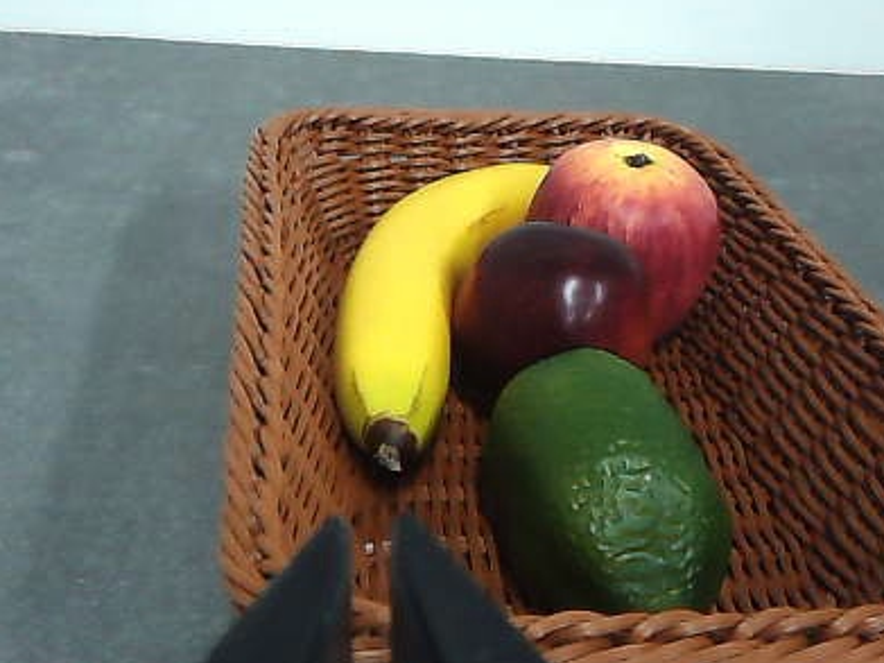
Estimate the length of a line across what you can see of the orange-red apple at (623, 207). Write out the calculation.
True size ≈ 6.9 cm
Edge pixels: (570, 149), (701, 293)
Size in pixels = √((701 - 570)² + (293 - 149)²) = 195 px
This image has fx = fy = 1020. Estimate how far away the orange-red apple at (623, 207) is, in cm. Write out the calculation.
Distance from the camera = focal length × true size / size in pixels = 1020 × 6.9 / 195 = 36.1 cm
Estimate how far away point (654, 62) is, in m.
0.74
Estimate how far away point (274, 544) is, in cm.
21.4
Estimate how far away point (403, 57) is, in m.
0.72
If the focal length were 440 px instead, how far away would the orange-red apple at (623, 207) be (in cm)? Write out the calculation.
Distance from the camera = focal length × true size / size in pixels = 440 × 6.9 / 195 = 15.6 cm
